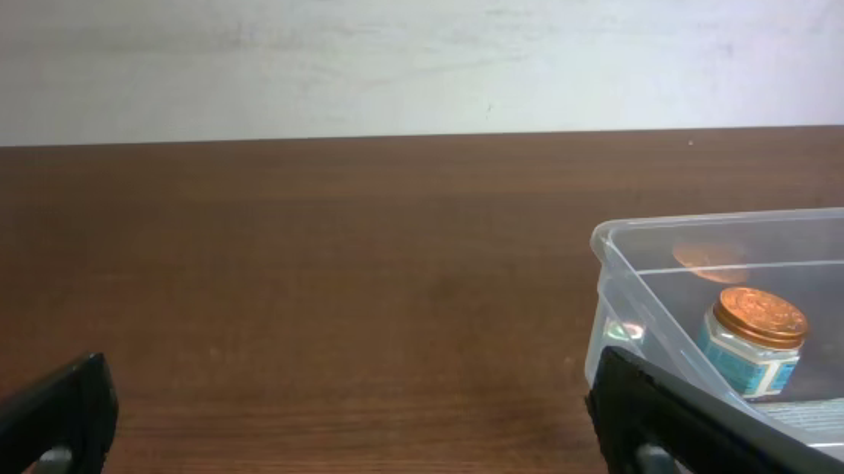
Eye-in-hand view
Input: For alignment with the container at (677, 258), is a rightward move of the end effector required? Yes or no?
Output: Yes.
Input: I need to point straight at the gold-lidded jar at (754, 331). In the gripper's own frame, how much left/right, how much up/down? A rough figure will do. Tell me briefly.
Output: Move 21 cm right and 10 cm down.
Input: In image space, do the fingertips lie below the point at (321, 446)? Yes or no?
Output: No.
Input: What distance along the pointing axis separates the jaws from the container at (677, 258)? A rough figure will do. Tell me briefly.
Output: 16 cm from the fingertips.
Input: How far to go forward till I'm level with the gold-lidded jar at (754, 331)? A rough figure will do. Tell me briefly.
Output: Approximately 13 cm.
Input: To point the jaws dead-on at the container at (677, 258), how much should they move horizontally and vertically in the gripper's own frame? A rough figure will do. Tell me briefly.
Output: It's 17 cm right and 7 cm down.
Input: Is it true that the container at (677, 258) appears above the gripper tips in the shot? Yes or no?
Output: Yes.
